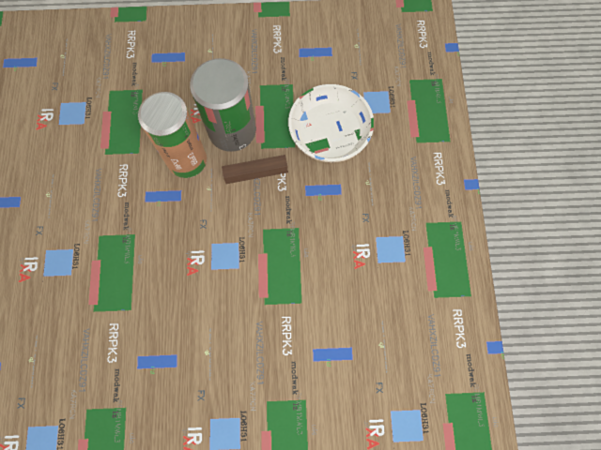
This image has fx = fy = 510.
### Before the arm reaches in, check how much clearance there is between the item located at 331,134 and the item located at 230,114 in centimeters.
4.4 centimeters.

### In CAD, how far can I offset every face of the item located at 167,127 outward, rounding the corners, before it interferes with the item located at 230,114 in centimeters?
1.4 centimeters.

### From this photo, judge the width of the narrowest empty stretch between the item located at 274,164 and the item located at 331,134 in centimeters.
1.9 centimeters.

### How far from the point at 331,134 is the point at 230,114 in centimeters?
15.6 centimeters.

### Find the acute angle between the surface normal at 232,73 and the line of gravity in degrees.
0 deg.

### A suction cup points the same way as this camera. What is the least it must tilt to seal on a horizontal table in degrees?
16 deg.

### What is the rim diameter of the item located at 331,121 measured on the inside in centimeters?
10.4 centimeters.

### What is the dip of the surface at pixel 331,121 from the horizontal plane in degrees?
0 deg.

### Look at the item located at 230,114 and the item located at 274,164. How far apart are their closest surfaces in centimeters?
2.5 centimeters.

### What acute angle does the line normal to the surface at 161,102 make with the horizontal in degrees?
90 deg.

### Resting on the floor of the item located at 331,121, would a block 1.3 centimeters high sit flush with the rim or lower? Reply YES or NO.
YES.

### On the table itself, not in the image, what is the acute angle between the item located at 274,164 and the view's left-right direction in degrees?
11 deg.

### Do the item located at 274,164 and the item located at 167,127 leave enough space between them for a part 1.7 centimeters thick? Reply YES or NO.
YES.

